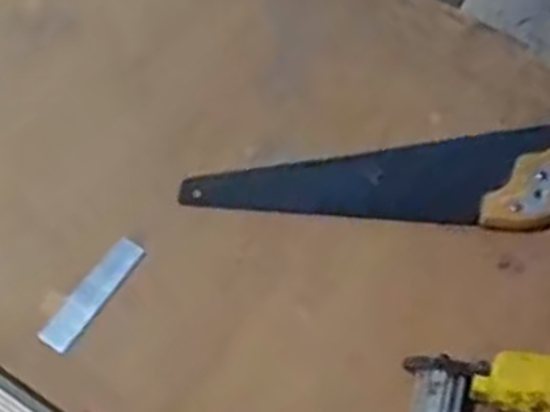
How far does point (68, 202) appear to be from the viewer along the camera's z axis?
32.70 inches

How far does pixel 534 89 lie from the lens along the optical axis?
0.863m

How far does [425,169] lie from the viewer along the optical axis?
2.635ft

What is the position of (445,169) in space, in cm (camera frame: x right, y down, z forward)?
(15.2, -3.1, 80.4)

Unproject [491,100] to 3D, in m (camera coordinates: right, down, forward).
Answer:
(0.205, -0.098, 0.862)

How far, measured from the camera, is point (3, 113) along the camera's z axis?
0.886m

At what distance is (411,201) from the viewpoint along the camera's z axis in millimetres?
803

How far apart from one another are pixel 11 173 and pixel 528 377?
50.1 cm

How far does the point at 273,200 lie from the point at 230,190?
41 mm

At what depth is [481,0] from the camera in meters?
1.892

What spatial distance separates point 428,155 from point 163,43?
28.3 cm

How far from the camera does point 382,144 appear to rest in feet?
2.770

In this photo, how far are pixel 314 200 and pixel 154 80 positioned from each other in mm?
202

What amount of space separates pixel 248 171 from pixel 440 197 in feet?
0.581

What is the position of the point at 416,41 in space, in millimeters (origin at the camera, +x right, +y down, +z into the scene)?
(137, -157, 889)

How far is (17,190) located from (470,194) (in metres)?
0.414

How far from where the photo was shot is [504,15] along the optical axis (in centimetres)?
185.1

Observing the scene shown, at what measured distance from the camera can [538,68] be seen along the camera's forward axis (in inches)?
33.89
